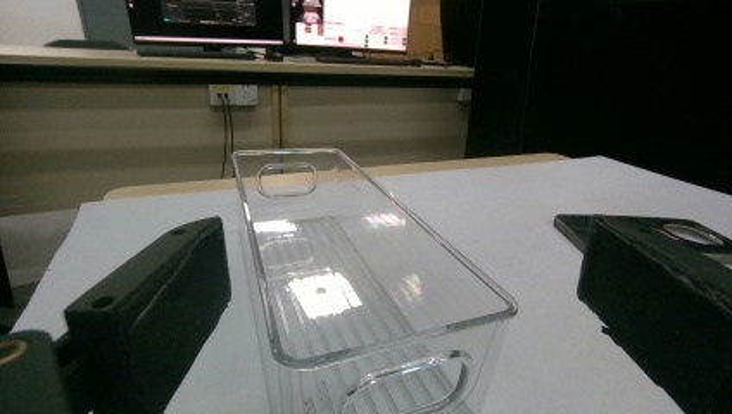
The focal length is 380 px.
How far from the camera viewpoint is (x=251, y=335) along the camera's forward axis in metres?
0.234

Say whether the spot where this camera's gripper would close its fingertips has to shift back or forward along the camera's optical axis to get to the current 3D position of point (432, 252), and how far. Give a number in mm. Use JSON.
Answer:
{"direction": "forward", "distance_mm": 93}

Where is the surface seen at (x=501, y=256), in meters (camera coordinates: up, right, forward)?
(-0.044, 0.122, 0.337)

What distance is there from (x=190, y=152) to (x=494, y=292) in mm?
1456

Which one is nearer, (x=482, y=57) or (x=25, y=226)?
(x=482, y=57)

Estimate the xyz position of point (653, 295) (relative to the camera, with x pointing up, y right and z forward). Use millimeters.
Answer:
(-17, 54, 70)

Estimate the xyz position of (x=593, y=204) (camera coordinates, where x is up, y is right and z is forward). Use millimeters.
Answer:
(3, 282, 464)

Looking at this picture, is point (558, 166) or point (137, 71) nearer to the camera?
point (558, 166)

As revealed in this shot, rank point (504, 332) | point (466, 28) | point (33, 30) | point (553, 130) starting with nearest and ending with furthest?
1. point (504, 332)
2. point (553, 130)
3. point (466, 28)
4. point (33, 30)

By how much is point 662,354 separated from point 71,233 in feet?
1.354

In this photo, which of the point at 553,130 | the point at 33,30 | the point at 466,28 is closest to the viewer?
the point at 553,130

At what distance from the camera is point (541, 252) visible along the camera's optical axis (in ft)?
1.131

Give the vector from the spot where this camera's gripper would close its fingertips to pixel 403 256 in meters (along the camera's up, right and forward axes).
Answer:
(-0.025, 0.014, 0.130)

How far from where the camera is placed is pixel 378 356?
0.433 ft

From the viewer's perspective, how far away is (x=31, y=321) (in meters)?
0.231

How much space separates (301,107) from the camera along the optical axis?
1.574 metres

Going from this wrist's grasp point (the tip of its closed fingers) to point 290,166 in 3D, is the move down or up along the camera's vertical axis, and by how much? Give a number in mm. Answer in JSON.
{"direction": "up", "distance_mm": 45}

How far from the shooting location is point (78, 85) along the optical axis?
1179 millimetres

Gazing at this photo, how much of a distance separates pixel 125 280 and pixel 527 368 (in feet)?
0.723

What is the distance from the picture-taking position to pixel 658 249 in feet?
0.234

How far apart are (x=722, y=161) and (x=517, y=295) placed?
122.5 centimetres

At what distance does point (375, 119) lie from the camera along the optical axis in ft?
5.751

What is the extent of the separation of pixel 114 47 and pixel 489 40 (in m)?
1.637

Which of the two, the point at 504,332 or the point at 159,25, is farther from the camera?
the point at 159,25

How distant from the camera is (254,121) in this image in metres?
1.480

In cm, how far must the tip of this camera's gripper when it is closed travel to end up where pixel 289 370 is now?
5.8

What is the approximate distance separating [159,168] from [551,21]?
62.05 inches
